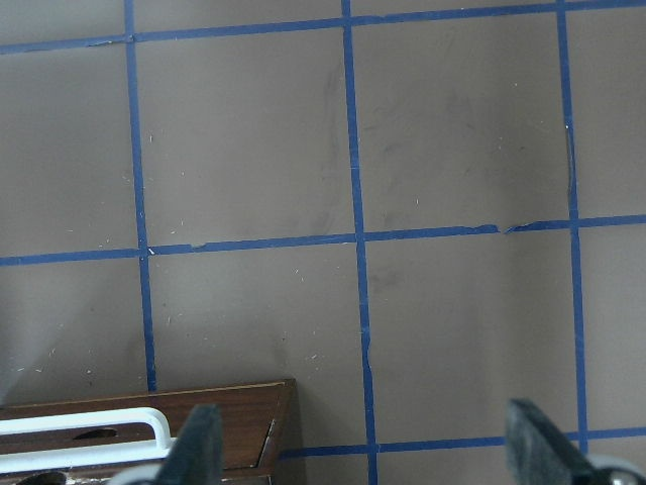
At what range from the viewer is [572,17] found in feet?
1.675

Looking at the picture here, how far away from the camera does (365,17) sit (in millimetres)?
514

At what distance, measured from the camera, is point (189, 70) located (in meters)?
0.518

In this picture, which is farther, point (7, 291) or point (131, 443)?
point (7, 291)

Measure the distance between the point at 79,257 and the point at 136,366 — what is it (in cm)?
13.9

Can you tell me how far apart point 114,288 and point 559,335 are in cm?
50.1

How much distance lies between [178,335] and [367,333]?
0.213 metres

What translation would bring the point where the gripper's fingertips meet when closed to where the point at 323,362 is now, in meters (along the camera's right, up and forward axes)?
(-0.013, -0.074, 0.365)

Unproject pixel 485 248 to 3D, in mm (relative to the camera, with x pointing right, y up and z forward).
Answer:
(178, -4, 520)

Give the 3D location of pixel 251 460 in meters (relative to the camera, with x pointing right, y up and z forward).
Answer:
(-0.054, -0.162, 0.351)

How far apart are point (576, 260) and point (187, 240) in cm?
43.4

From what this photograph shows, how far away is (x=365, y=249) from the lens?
52.2 centimetres

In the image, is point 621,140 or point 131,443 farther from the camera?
point 621,140

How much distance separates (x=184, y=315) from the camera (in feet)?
1.728

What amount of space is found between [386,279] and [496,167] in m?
0.173

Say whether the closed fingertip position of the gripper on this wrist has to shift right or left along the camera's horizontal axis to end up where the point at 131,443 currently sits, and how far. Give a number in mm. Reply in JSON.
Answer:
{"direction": "left", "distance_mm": 170}

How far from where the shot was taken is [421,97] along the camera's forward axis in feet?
1.692

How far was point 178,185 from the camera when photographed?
1.714ft

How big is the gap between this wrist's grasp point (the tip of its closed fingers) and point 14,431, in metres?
0.342

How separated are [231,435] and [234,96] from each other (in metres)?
0.348

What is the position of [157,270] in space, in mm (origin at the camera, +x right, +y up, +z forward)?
(-186, -29, 526)

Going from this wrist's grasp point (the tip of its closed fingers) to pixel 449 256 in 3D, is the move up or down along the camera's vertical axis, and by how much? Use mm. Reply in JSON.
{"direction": "up", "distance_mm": 45}

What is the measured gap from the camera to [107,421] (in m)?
0.366

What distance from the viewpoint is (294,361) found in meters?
0.526

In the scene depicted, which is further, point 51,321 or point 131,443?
point 51,321
